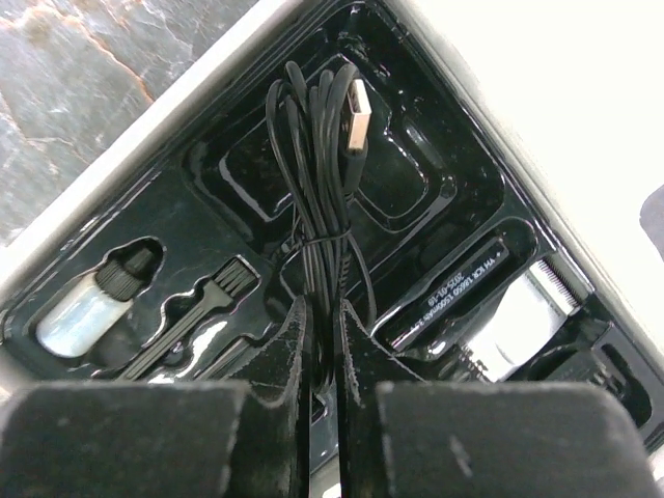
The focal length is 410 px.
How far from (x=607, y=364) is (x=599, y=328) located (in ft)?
0.062

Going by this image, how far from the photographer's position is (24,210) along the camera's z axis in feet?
0.634

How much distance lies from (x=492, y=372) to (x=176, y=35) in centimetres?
21.4

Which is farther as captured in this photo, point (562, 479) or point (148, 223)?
point (148, 223)

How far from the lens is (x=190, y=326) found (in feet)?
0.531

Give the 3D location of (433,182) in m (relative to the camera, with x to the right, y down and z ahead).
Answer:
(0.049, -0.033, 0.194)

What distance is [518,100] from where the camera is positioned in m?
0.147

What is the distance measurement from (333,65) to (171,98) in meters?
0.068

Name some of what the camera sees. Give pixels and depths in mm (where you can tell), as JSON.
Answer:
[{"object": "bundled cord", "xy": [312, 156]}, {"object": "brush", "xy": [198, 305], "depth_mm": 161}]

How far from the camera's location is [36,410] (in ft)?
0.107

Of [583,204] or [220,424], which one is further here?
[583,204]

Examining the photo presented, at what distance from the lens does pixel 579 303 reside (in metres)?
0.193

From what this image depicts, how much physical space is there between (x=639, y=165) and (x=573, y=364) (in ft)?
0.310

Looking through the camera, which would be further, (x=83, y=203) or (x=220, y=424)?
(x=83, y=203)

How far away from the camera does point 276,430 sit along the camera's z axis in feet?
0.206

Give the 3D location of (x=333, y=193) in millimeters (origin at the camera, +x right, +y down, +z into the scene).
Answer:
(1, -19, 135)

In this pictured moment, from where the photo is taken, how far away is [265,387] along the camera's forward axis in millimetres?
72

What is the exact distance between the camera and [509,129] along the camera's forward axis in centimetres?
14.9
